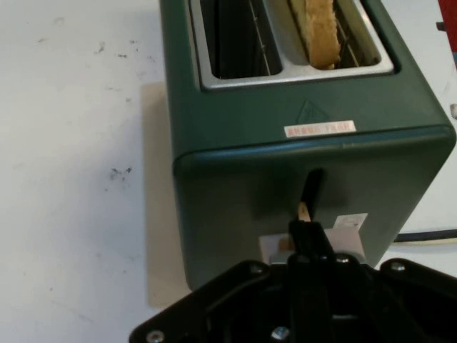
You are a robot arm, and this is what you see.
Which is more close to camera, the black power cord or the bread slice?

It's the bread slice.

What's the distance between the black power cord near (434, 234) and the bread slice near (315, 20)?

Roughly 22.6 centimetres.

